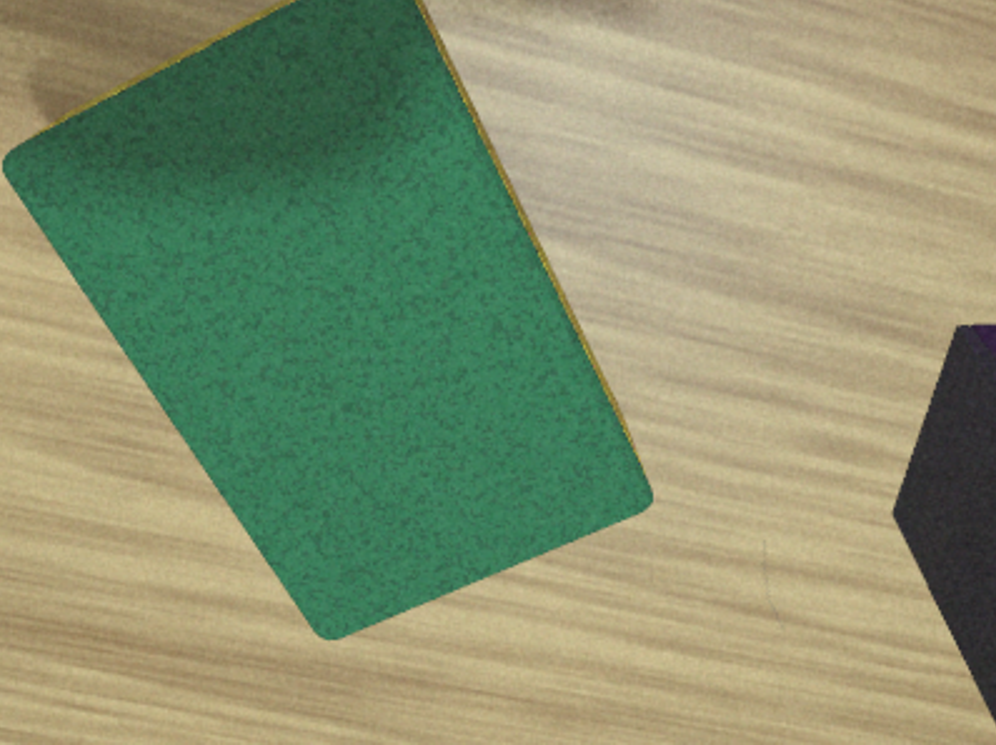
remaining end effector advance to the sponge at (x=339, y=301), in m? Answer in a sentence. Along the gripper's pointing direction, the sponge at (x=339, y=301) lies ahead of the fingertips by 0.082 m.
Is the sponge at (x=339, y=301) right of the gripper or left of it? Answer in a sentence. To reach the sponge at (x=339, y=301), the hand has to go left.
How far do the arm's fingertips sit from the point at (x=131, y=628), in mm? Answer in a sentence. Right now, the point at (x=131, y=628) is 188 mm from the gripper tips.
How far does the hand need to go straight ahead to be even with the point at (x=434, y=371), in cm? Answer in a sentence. Along the gripper's pointing direction, the point at (x=434, y=371) lies ahead of the fingertips by 8.0 cm.
